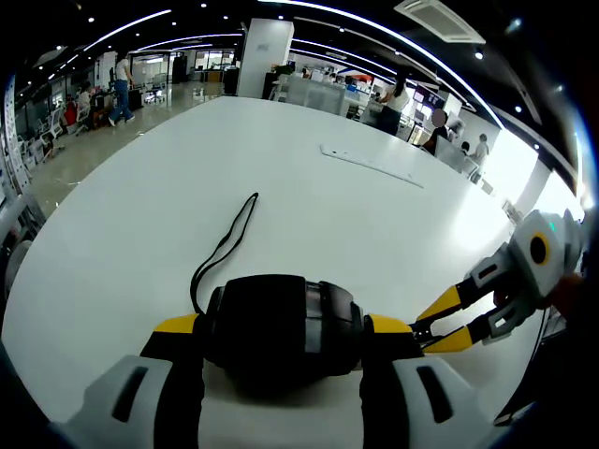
The z-distance from the camera to the surface at column 330, row 93 is 1.269 m.
The z-distance from the camera to the surface at column 203, row 168 is 0.279 m.
The z-distance from the camera to the surface at column 400, row 228 is 0.274 m.
The z-distance from the camera to the tape measure case located at column 282, row 322 is 0.068 m.
The z-distance from the camera to the surface at column 307, row 334 is 0.066 m.
The z-distance from the camera to the surface at column 172, row 315 is 0.126 m.
